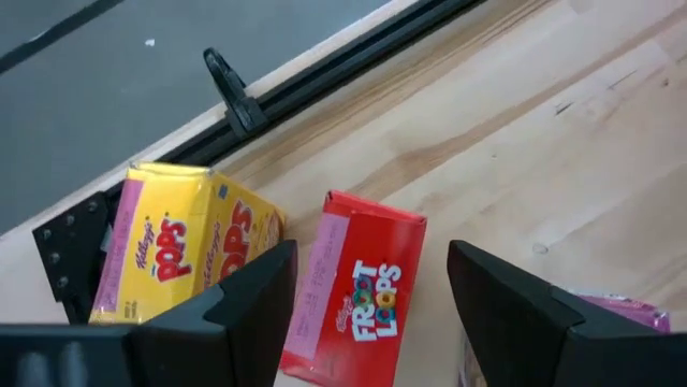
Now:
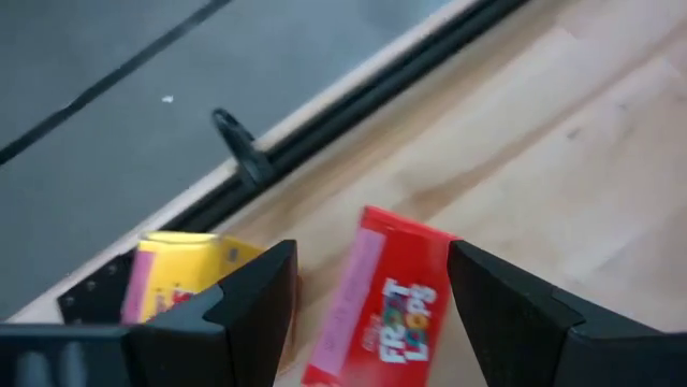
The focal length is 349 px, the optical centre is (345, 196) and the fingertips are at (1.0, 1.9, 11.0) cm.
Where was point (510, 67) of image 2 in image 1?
[508, 38]
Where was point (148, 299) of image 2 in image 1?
[136, 226]
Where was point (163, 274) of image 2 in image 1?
[152, 203]
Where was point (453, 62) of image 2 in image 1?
[450, 29]
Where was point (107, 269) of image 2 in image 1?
[88, 204]
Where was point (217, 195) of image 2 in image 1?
[205, 138]
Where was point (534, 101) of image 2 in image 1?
[528, 73]
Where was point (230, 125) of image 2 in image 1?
[222, 67]
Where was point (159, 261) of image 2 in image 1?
[147, 191]
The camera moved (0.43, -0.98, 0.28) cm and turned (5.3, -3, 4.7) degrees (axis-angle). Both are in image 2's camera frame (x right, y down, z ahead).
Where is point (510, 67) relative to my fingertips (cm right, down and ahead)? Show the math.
Same point in image 1: (508, 38)
Lens distortion: small, but the point shifts too little to triangulate reliably
Depth by eye ≈ 27.0 cm
Right of the camera ≈ 12.9 cm
Down from the camera ≈ -10.1 cm
From the fingertips = (right, down, depth) - fingertips = (12.9, -10.1, 27.0) - (1.0, 1.9, 11.0) = (11.9, -12.0, 16.0) cm
Between the fingers? no
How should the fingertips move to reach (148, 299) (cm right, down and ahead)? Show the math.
Same point in image 1: (136, 226)
Lens distortion: small
Corrected for the turn = (136, 226) rotated by (-5.3, 3, -4.7) degrees = (162, 274)
Parallax in y = 274 - 299 = -25 px
Pixels from centre = 274 - 196 = 78 px
Depth = (focal length * move down - pixels from centre * move ahead) / parallax = (349 * (-0.98) - 78 * 0.28) / (-25) = (-342.02 - 21.84) / (-25) = -363.86 / (-25) = 14.6 cm
Right of the camera ≈ -8.4 cm
Down from the camera ≈ 4.4 cm
From the fingertips = (right, down, depth) - fingertips = (-8.4, 4.4, 14.6) - (1.0, 1.9, 11.0) = (-9.4, 2.5, 3.6) cm
Between the fingers? no
